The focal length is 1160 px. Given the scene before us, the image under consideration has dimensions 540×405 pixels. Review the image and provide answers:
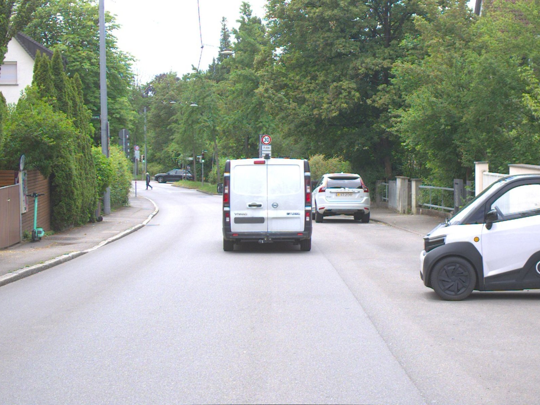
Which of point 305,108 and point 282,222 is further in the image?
point 305,108

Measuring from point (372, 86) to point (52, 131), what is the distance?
2377 centimetres

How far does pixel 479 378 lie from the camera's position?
29.9ft

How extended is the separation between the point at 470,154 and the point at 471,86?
218cm

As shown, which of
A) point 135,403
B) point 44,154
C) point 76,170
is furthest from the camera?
point 76,170

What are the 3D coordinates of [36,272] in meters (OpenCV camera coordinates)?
(-3.82, 1.14, 18.92)

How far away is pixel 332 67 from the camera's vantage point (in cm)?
5234

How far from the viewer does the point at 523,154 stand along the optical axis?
33.5m

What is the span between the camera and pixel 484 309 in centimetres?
1352

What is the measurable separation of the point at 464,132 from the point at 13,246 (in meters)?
16.7

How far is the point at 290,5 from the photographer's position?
51.8 metres

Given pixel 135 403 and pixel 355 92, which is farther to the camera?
pixel 355 92

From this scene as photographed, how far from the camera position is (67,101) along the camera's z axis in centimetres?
3074

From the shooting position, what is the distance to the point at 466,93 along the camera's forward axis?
3466cm

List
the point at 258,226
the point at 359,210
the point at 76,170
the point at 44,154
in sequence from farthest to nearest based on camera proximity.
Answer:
the point at 359,210 > the point at 76,170 > the point at 44,154 > the point at 258,226

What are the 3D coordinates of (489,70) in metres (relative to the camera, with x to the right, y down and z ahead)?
(6.26, -3.75, 32.93)

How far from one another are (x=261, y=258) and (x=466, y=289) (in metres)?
8.14

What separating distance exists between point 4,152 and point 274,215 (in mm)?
5452

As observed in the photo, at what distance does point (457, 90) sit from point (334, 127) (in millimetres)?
16321

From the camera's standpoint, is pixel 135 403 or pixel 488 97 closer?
pixel 135 403

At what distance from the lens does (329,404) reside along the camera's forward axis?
7.94 m

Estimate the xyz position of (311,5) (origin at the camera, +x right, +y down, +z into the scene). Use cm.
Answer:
(181, -851, 5023)

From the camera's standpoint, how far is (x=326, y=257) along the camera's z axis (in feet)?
73.8
